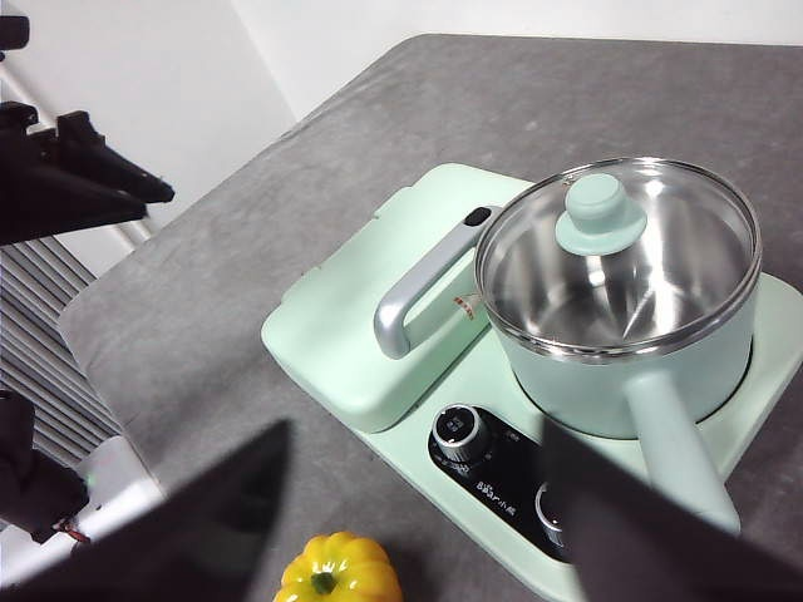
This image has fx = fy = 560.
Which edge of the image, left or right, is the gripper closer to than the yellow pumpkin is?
Right.
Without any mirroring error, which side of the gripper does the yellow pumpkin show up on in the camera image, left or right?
Left.
